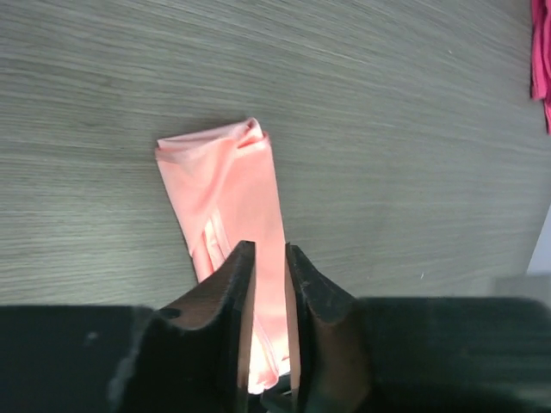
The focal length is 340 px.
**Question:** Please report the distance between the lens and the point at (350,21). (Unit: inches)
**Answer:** 11.4 in

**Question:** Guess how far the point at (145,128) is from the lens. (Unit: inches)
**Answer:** 9.0 in

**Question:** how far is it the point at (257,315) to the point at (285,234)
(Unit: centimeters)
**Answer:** 7.7 cm

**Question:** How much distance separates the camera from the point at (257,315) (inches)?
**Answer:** 12.0 in

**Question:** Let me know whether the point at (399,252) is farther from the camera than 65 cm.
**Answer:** no

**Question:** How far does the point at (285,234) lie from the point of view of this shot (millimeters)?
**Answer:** 316 mm

